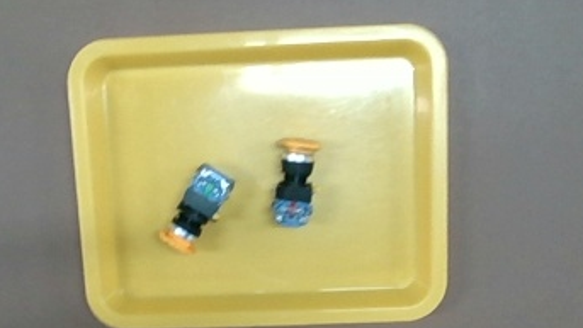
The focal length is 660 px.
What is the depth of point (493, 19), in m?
0.58
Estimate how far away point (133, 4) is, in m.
0.59
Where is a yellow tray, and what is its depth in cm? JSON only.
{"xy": [162, 106], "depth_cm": 60.9}
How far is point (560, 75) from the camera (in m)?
0.58
